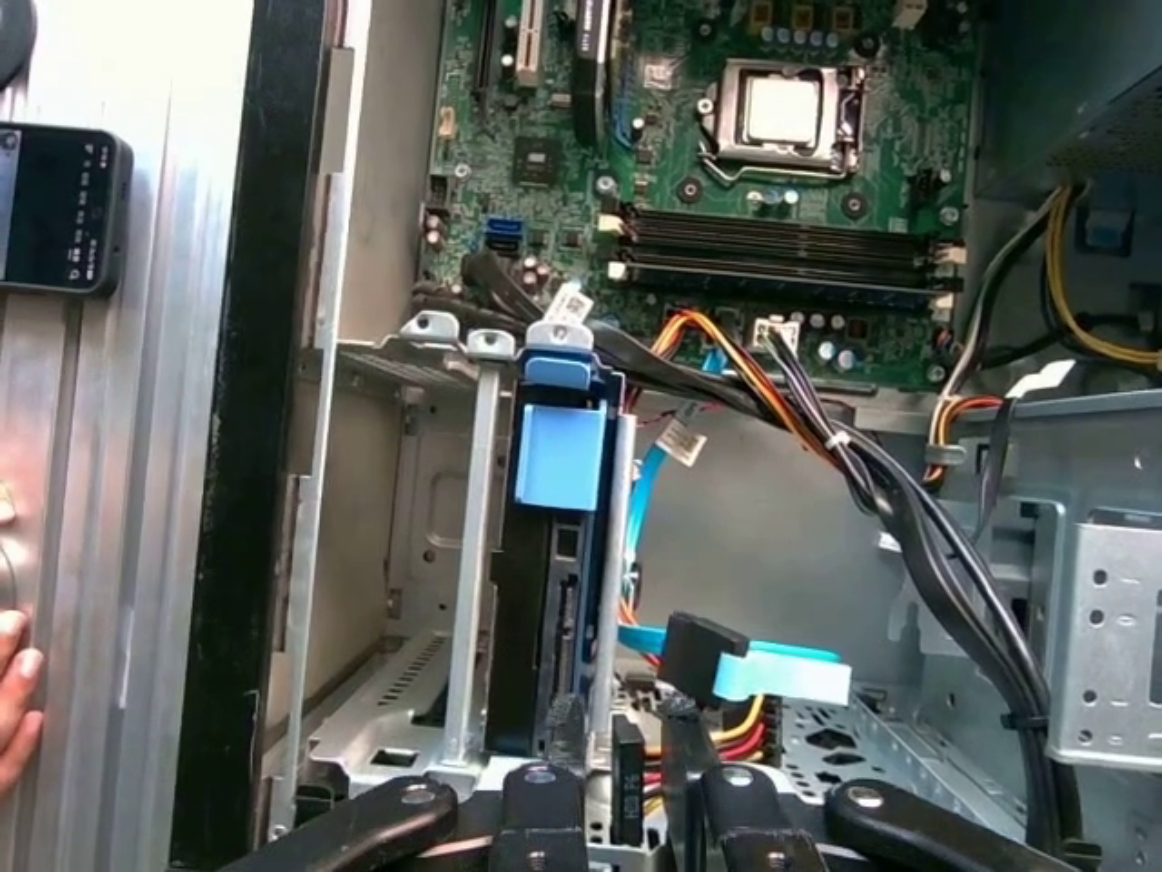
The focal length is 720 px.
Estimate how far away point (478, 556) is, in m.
0.189
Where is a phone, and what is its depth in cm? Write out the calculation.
Location: (62, 173)
Edges: (55, 292), (67, 129)
Apparent size = √((67 - 55)² + (292 - 129)²) = 163 px
Actual size ≈ 7.8 cm
Distance = focal length · actual size / apparent size = 720 · 7.8 / 163 = 34.5 cm
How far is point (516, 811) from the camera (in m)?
0.104
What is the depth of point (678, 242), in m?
0.317
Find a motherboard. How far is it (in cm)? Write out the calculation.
Location: (748, 162)
Edges: (433, 164), (964, 197)
Apparent size = √((964 - 433)² + (197 - 164)²) = 532 px
Actual size ≈ 24.2 cm
Distance = focal length · actual size / apparent size = 720 · 24.2 / 532 = 32.8 cm
